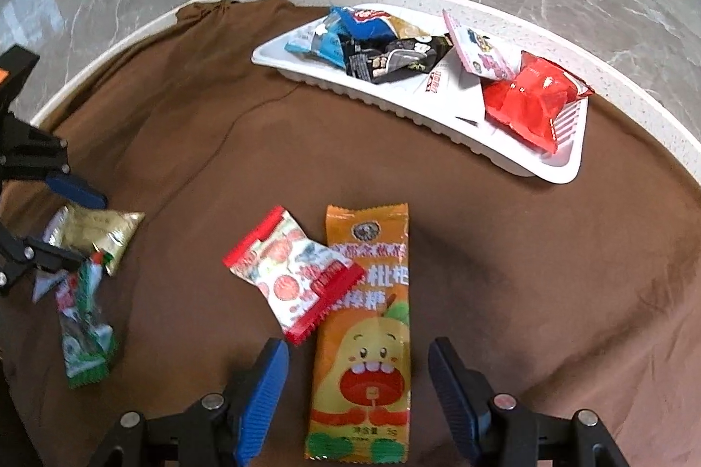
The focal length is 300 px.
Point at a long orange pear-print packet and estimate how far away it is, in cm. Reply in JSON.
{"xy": [360, 412], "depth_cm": 12.5}
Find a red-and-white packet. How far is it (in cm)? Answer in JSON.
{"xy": [300, 274], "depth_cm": 14.7}
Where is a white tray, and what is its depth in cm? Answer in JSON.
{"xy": [488, 140], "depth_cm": 15.6}
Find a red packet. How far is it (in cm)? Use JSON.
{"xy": [528, 102], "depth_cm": 16.6}
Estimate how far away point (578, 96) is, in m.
0.169
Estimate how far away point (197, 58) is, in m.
0.269
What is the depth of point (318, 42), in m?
0.219
